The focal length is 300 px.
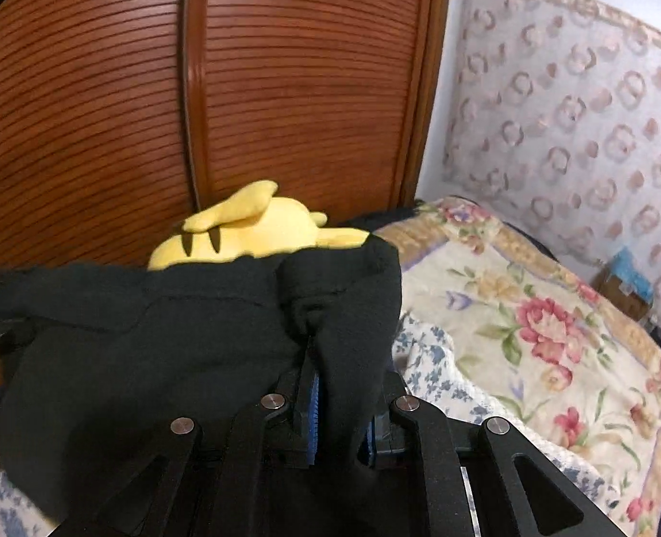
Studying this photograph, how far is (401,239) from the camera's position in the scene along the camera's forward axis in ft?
2.787

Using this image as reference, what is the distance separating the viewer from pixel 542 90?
108.3 centimetres

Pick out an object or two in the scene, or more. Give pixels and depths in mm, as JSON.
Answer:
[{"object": "slatted wooden wardrobe", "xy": [202, 94], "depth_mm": 477}, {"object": "bed", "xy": [538, 334], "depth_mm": 654}]

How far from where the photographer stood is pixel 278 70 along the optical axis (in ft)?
1.797

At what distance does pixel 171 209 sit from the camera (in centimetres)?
62.1

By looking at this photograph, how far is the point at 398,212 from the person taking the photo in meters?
1.020

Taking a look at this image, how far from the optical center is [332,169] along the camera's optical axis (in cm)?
82.4

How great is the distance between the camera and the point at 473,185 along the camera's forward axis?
5.634 ft

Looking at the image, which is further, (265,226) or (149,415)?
(265,226)

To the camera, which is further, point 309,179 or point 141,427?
point 309,179

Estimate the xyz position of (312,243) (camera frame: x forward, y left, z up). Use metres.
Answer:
(0.608, 0.038, 0.051)

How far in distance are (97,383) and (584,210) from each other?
6.176ft

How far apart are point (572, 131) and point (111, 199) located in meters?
1.933

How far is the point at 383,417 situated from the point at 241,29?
667 mm

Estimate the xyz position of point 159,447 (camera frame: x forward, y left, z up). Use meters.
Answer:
(0.055, 0.043, -0.045)

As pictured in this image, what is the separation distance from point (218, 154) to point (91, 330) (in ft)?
1.738

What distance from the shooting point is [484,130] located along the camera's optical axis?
1.493m
